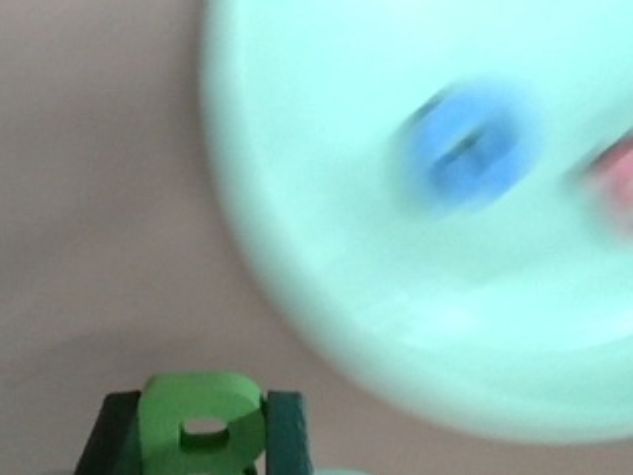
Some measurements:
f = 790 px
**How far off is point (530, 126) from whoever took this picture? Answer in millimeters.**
Maybe 215 millimeters.

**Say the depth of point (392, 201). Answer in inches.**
8 inches.

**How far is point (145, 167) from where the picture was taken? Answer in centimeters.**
That's 21 centimeters.

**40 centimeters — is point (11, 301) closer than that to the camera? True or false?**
true

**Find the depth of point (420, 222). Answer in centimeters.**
Maybe 22 centimeters.

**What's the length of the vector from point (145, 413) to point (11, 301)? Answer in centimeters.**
I get 9 centimeters.

